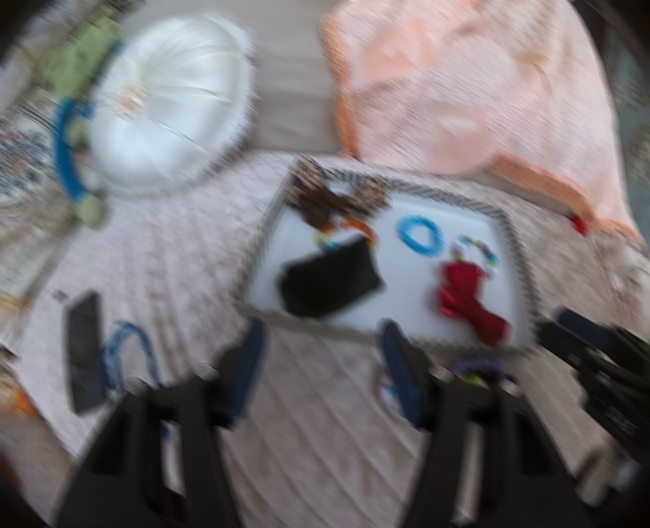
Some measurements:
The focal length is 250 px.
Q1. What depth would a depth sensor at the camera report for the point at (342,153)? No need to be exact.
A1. 452 millimetres

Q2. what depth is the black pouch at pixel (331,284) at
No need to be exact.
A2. 227 millimetres

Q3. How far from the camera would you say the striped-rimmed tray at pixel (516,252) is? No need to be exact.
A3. 270 millimetres

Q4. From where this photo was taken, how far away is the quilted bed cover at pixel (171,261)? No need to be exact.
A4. 279 millimetres

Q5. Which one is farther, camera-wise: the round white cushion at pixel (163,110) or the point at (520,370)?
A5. the round white cushion at pixel (163,110)

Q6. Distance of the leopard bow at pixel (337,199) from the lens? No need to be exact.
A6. 292 millimetres

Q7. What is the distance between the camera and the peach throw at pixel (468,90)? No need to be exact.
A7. 298 millimetres

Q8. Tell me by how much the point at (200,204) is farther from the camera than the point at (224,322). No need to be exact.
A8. 110 millimetres

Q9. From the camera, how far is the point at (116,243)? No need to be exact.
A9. 297 millimetres

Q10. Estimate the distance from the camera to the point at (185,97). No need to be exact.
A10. 278 millimetres

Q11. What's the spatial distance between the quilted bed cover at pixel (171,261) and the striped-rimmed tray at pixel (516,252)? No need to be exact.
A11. 461 millimetres

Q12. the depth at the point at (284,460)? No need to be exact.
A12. 156 millimetres

